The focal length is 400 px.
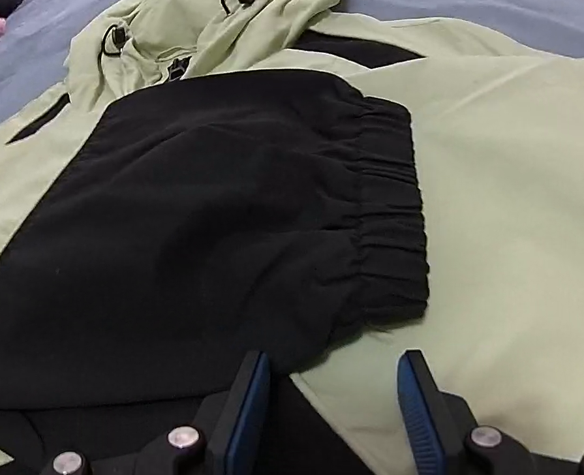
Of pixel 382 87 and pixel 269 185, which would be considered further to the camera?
pixel 382 87

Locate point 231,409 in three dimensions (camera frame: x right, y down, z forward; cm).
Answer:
(-1.5, 4.1, 9.0)

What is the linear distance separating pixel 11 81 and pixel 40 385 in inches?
17.95

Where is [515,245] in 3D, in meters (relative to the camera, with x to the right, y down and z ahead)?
(0.083, 0.002, 0.133)

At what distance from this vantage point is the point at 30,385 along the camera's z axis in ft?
0.434

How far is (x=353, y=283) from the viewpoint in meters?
0.133

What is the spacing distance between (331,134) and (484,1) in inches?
8.61

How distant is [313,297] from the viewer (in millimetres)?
133

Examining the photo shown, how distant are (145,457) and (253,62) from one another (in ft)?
0.745

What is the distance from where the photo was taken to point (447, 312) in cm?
12.6

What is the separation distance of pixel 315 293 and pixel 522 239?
8.1 centimetres

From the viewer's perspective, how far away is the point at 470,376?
0.367 feet

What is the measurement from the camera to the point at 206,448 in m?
0.076

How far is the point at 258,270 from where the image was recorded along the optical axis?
14.1 centimetres

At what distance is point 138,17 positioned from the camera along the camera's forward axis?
0.961ft

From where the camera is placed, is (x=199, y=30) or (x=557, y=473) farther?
(x=199, y=30)

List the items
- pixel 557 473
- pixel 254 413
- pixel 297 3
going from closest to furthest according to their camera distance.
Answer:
pixel 557 473, pixel 254 413, pixel 297 3

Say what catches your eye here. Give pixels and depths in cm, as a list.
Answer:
- black sleeve (175, 232): 14.9 cm
- elastic cuff (384, 193): 15.3 cm
- jacket (559, 213): 13.4 cm
